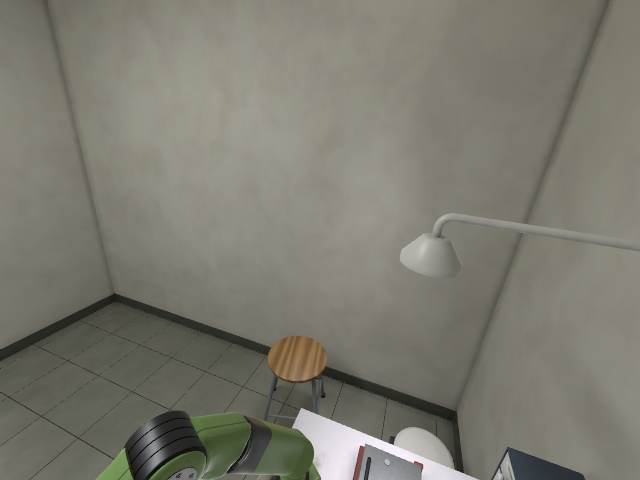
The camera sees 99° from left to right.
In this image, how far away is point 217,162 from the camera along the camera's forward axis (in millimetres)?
1696

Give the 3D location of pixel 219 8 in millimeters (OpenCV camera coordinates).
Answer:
(-512, -1178, 1394)

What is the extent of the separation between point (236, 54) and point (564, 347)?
1.848m

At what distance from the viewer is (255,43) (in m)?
1.389

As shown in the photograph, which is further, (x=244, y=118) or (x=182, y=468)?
(x=244, y=118)

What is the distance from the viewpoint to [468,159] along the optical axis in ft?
4.056

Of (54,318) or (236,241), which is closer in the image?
(236,241)

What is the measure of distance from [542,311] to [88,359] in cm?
266.1

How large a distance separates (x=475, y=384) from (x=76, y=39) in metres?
3.173

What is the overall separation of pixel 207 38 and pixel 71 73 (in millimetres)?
1161

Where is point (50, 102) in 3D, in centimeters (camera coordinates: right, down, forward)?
(-182.1, -92.9, 185.0)

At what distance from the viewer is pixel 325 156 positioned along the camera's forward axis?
4.769 ft

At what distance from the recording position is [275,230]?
1.711m

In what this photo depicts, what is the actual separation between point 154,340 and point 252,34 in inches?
86.17

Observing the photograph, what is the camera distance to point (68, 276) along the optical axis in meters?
2.152

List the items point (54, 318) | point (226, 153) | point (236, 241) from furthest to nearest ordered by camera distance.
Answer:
point (54, 318) > point (236, 241) > point (226, 153)

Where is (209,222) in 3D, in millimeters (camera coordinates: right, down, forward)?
(-756, -120, 1873)

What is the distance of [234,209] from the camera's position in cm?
176.7

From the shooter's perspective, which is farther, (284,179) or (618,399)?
(284,179)

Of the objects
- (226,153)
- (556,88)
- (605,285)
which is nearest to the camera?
(605,285)

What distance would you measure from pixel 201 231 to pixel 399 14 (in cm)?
165.8

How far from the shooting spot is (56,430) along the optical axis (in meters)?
1.483

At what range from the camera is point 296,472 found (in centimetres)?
46.8
